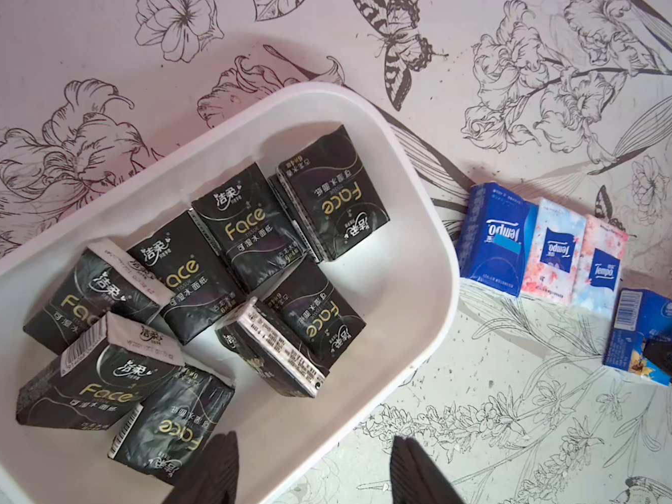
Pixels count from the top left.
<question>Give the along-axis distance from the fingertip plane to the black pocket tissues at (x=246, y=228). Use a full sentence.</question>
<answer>The black pocket tissues at (x=246, y=228) lies ahead of the gripper tips, along the gripper axis, by 0.132m.</answer>
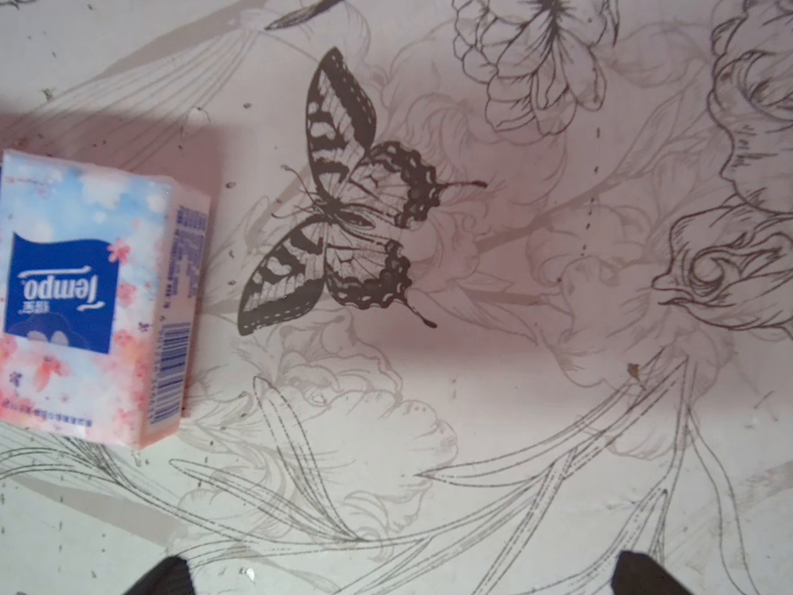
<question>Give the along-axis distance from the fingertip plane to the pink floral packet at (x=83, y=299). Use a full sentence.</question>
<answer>The pink floral packet at (x=83, y=299) lies ahead of the gripper tips, along the gripper axis, by 0.055m.</answer>
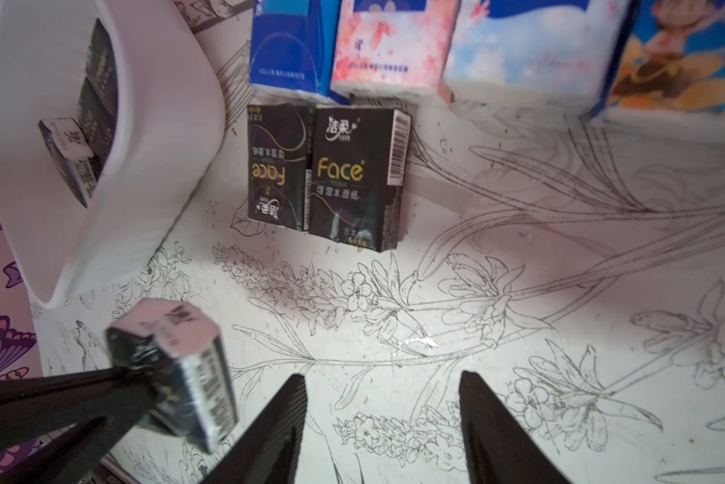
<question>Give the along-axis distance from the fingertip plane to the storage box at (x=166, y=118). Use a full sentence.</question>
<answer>The storage box at (x=166, y=118) lies ahead of the gripper tips, along the gripper axis, by 0.102m.</answer>
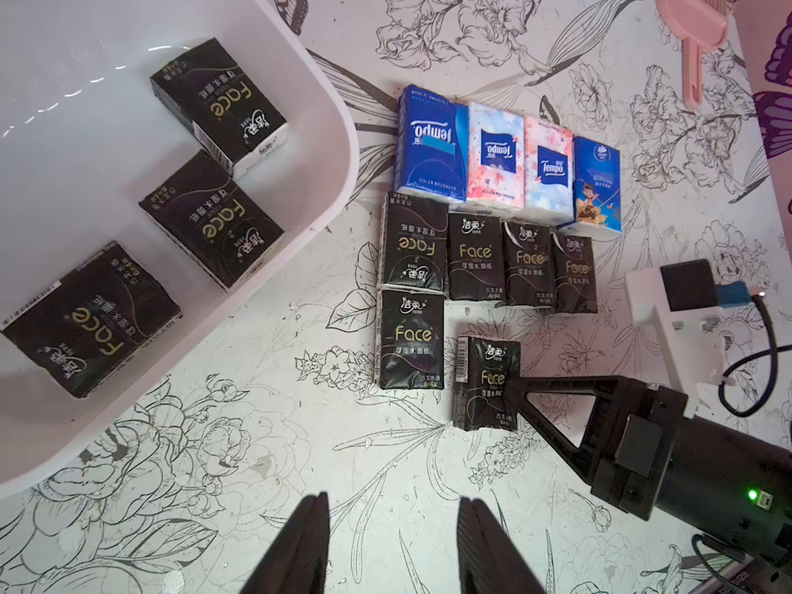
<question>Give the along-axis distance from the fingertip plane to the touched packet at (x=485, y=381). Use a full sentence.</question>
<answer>The touched packet at (x=485, y=381) lies ahead of the gripper tips, along the gripper axis, by 0.152m.</answer>
